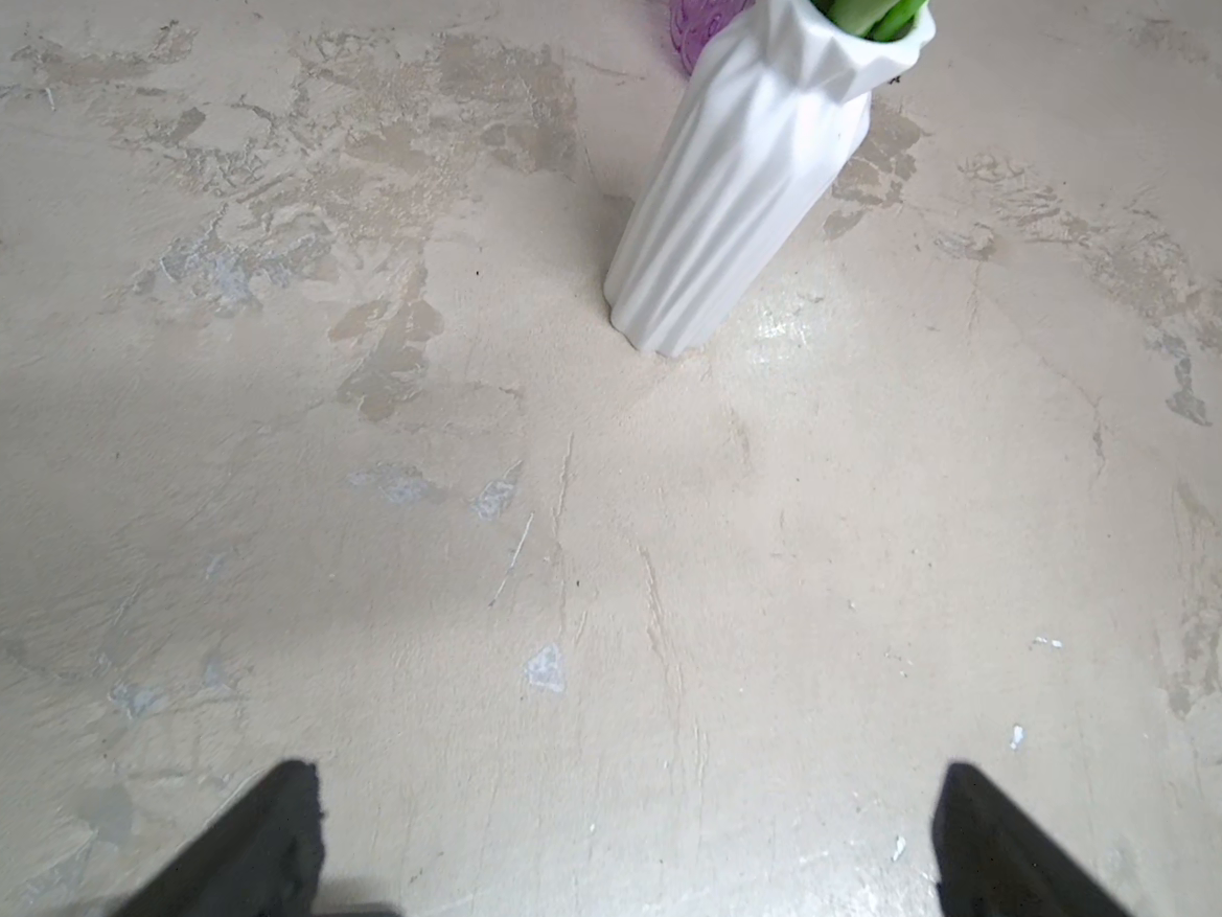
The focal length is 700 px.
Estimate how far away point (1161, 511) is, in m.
0.401
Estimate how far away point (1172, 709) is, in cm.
36.0
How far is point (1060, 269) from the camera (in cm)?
44.4
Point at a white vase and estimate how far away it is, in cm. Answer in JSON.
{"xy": [768, 125], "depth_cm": 21.3}
